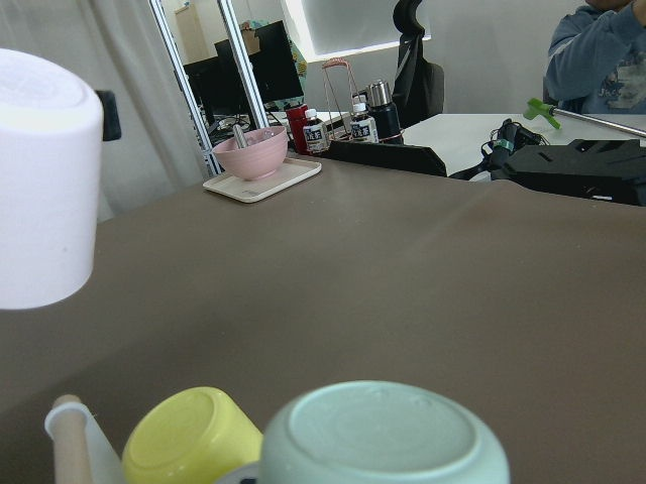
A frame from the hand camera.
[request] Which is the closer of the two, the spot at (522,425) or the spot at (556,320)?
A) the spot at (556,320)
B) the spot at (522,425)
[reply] B
